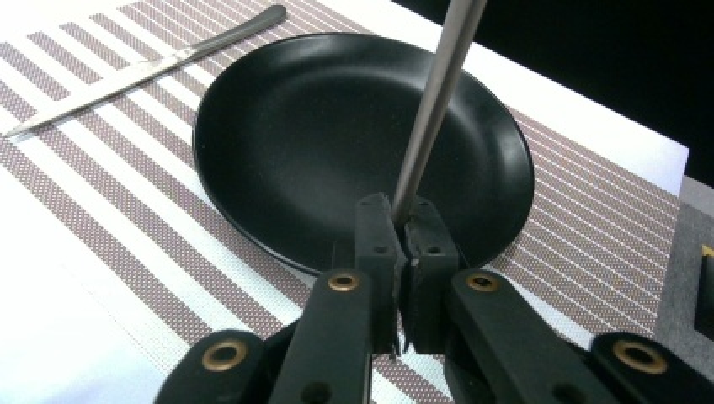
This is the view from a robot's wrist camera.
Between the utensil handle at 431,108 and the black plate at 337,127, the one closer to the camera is the utensil handle.
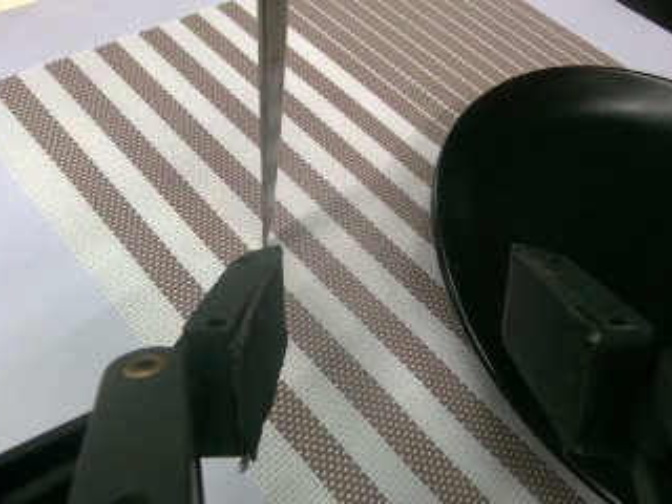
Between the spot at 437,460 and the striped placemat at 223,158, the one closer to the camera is the spot at 437,460.
